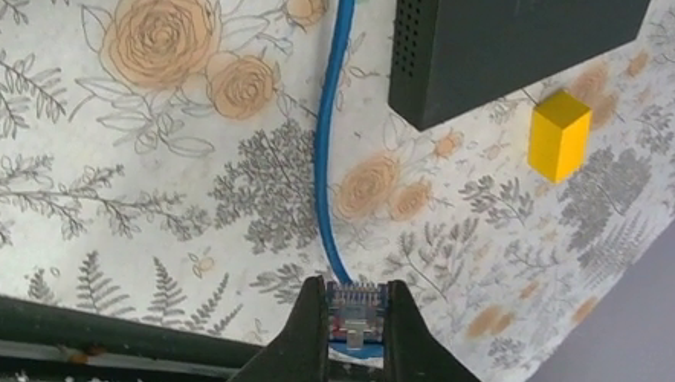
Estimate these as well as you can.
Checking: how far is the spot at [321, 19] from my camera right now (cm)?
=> 25.7 centimeters
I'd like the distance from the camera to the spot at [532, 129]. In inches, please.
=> 15.8 inches
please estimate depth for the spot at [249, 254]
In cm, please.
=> 31.7 centimeters
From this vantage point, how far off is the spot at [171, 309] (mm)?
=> 308 millimeters
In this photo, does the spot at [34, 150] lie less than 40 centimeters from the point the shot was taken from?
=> Yes
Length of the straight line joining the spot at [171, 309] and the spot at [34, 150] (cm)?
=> 11.4 centimeters
